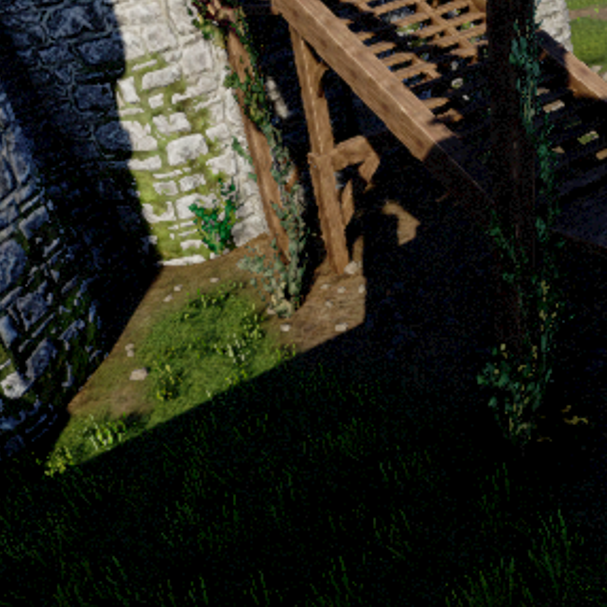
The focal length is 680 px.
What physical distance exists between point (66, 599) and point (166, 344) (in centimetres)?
587

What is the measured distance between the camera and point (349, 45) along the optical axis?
36.8 feet

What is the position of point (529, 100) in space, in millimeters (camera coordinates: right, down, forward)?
(2077, -1843, 6477)

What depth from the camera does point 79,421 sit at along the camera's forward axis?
1170cm

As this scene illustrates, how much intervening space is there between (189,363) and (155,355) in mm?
900

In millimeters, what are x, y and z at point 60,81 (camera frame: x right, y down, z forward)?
(-5245, -4690, 14911)

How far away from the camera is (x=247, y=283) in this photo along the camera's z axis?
49.4 feet

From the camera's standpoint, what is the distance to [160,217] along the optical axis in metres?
16.1

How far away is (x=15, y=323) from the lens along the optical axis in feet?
36.4

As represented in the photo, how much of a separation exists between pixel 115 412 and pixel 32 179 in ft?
13.9

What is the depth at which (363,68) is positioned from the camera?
35.9 feet

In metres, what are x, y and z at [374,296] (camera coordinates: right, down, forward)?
(1.36, -0.09, 13.34)

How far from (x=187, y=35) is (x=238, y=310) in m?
5.82

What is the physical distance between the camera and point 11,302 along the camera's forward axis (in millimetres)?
11035

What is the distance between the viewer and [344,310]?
13.2 m

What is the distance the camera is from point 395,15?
16.9m
